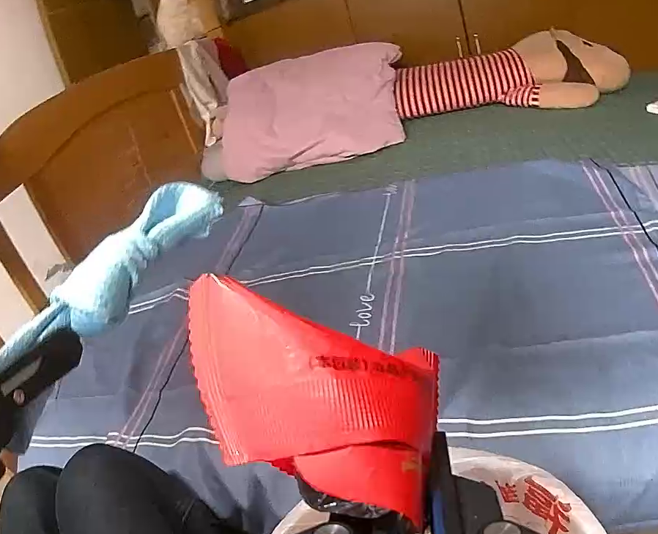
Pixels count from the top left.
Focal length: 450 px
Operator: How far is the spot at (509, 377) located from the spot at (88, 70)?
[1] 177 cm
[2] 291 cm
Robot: [2] 291 cm
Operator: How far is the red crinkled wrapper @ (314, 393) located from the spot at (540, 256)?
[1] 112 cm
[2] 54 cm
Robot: [2] 54 cm
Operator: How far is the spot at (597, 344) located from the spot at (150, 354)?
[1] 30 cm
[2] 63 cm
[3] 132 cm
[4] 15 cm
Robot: [2] 63 cm
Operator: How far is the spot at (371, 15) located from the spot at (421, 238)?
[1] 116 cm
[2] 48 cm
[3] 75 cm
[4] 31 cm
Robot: [1] 116 cm
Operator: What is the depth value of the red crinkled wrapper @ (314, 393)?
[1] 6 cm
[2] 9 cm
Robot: [2] 9 cm
